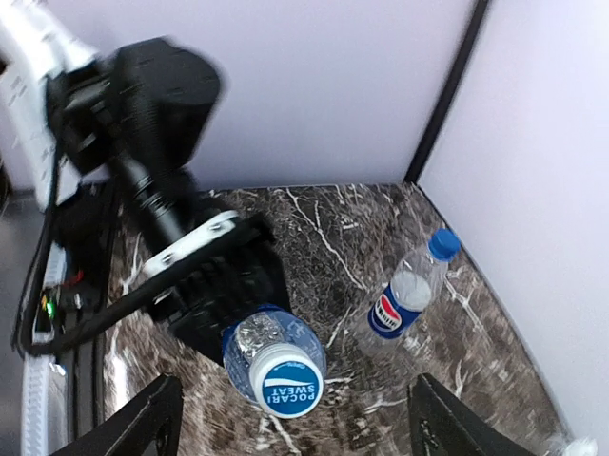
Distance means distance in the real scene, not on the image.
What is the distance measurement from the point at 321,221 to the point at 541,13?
62.4cm

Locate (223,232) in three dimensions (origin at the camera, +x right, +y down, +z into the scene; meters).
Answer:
(-0.033, 0.002, 0.145)

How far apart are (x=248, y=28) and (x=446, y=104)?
49.0cm

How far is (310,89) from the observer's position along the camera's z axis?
23.72 inches

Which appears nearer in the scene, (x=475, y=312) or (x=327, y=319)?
(x=327, y=319)

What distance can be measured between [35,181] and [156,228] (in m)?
0.298

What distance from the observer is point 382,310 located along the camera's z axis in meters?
0.385

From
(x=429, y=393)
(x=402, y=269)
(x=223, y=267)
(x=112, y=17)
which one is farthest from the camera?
(x=112, y=17)

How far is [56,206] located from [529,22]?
2.834 feet

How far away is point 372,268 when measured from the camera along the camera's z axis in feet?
1.892

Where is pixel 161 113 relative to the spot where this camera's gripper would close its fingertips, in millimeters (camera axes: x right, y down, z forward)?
(-68, -110, 55)

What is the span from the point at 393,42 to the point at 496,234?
45.1 cm

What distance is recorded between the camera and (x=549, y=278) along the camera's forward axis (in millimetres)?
475

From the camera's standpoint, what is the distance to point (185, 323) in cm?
17.6

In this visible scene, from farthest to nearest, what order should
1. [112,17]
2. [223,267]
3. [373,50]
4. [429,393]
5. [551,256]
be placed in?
[373,50] → [551,256] → [112,17] → [223,267] → [429,393]

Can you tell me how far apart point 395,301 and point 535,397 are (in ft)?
1.268

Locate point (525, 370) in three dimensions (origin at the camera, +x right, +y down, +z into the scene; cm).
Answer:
(42.4, 26.2, 45.7)

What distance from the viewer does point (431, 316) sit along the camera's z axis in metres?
0.519

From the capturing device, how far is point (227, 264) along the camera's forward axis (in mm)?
126

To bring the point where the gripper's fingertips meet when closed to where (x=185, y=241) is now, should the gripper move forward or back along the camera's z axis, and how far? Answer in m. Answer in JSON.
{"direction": "forward", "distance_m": 0.057}

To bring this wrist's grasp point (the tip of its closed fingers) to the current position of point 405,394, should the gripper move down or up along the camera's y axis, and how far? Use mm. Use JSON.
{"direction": "down", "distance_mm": 190}

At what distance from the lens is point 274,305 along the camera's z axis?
0.196 metres

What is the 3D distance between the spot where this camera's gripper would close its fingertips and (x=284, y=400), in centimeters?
3.8

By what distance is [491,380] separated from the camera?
1.446 feet

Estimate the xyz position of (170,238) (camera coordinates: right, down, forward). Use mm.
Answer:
(-78, 6, 195)

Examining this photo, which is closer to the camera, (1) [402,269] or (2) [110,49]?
(1) [402,269]

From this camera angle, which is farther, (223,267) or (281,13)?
(281,13)
